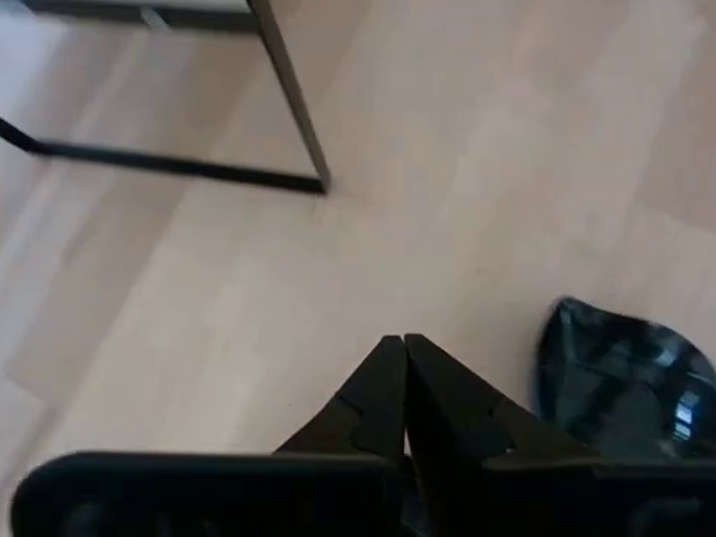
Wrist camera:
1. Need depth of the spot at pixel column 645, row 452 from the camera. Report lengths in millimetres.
It's roughly 225 mm from the lens.
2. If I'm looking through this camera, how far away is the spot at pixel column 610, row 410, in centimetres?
Maybe 23.3 cm.
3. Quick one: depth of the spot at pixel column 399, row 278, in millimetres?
271 mm.
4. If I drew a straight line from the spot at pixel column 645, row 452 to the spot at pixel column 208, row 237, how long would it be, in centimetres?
roughly 25.2 cm
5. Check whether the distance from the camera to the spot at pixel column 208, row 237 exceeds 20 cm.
yes
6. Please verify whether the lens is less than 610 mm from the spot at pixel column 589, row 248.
yes
